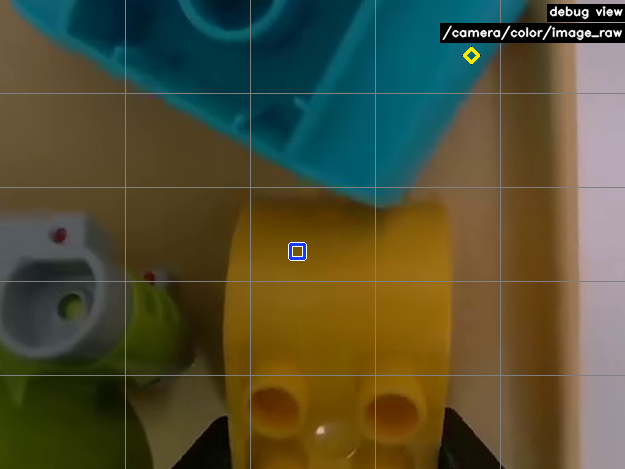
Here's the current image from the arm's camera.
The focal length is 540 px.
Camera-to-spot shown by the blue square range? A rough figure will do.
around 8 cm
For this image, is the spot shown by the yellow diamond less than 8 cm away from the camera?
yes
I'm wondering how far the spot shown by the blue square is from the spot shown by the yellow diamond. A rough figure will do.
around 3 cm
